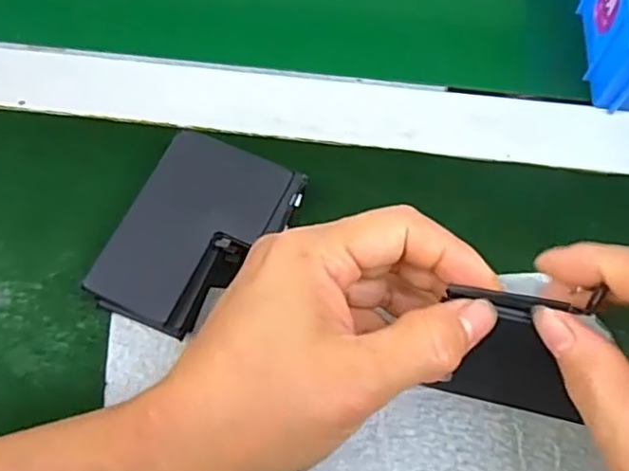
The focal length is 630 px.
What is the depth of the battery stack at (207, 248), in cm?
28.8
